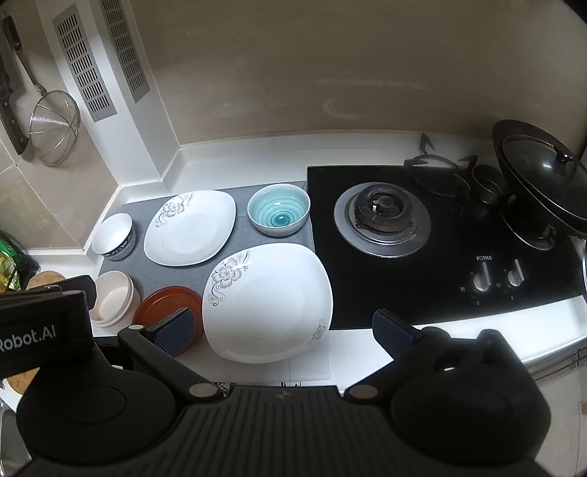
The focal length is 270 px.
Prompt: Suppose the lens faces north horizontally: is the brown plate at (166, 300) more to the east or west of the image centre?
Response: West.

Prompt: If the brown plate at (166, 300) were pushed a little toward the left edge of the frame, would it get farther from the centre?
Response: Yes.

